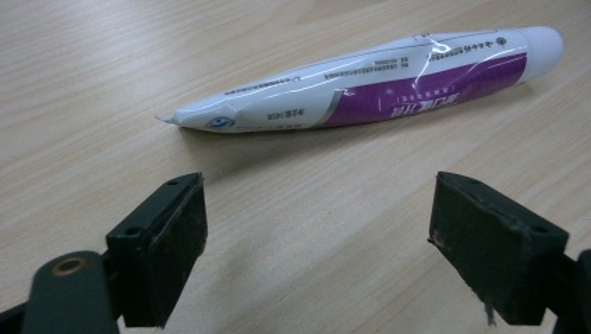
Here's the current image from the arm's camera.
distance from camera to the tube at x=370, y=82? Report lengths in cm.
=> 14.1 centimeters
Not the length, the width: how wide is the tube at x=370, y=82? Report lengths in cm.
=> 3.4 centimeters
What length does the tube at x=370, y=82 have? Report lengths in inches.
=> 7.3 inches
